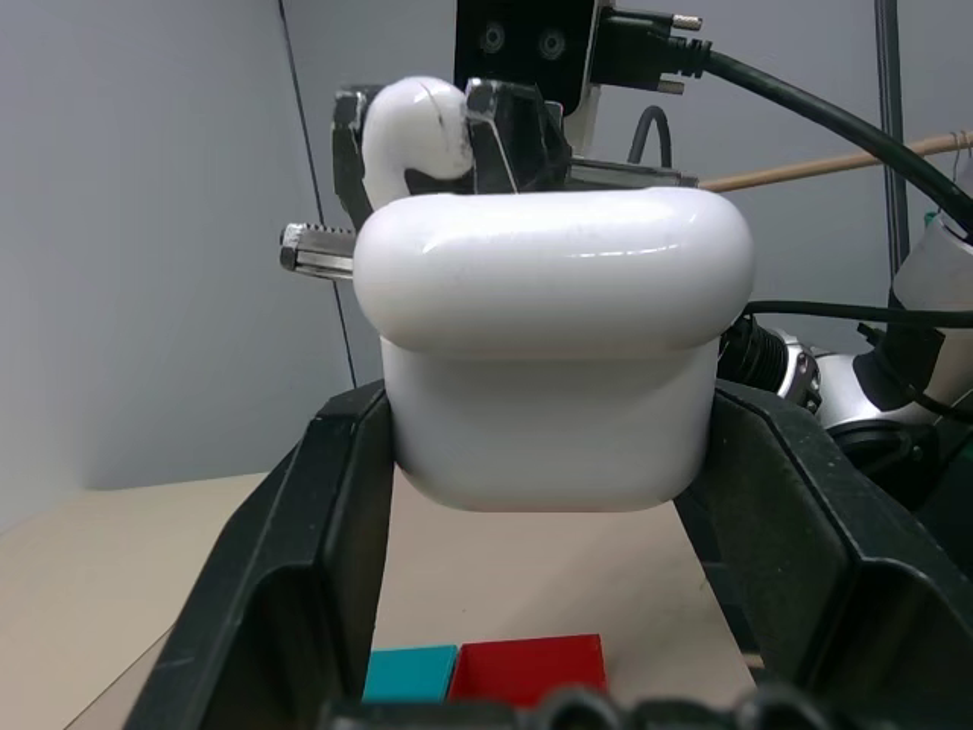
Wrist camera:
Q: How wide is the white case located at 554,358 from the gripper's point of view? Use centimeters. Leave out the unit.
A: 4.7
